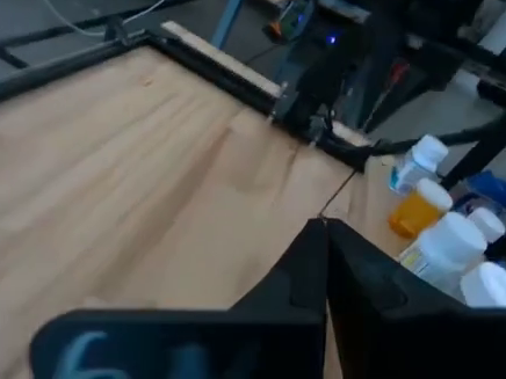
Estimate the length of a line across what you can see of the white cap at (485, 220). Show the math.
True size: about 3.9 cm
Edges: (475, 209), (499, 237)
Size in pixels = sqrt((499 - 475)^2 + (237 - 209)^2) = 37 px
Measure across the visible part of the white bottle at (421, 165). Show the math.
True size: about 8.9 cm
Edges: (395, 192), (442, 145)
Size in pixels = sqrt((442 - 395)^2 + (192 - 145)^2) = 66 px
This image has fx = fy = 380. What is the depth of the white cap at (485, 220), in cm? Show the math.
Depth = focal length * true size / size in pixels = 380 * 3.9 / 37 = 40.1 cm
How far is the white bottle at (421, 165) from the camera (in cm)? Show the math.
Depth = focal length * true size / size in pixels = 380 * 8.9 / 66 = 51.2 cm
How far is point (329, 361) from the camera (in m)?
0.46
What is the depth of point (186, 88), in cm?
76.1
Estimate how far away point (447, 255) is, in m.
0.33
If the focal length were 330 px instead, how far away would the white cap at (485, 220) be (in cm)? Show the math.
Depth = focal length * true size / size in pixels = 330 * 3.9 / 37 = 34.8 cm
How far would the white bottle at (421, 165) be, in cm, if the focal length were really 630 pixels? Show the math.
Depth = focal length * true size / size in pixels = 630 * 8.9 / 66 = 85.0 cm
